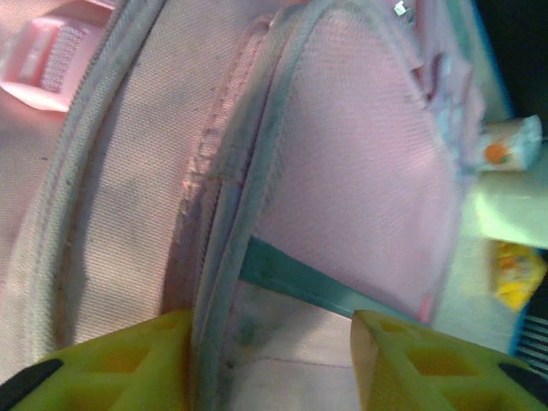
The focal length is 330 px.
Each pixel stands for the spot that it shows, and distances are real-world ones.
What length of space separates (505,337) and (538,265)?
218 millimetres

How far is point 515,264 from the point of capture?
534 millimetres

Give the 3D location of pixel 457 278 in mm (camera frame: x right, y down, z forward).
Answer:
(276, 110, 496)

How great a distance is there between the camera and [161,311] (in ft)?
0.287

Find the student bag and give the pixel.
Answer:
[342,163]

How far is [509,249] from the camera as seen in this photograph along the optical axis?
0.551m

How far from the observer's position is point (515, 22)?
462 mm

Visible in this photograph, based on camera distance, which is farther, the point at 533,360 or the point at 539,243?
the point at 533,360

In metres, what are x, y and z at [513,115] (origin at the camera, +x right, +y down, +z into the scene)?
(0.417, -0.157, 0.575)

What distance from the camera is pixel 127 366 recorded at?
0.238 feet

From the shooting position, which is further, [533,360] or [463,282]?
[533,360]

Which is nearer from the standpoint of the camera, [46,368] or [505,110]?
[46,368]

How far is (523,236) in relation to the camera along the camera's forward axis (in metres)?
0.500

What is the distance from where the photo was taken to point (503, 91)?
1.761ft

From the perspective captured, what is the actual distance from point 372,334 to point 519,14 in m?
0.570

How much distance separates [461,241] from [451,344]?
1.589 feet

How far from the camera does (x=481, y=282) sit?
55.8 cm

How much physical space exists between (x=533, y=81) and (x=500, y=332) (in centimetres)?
46.1
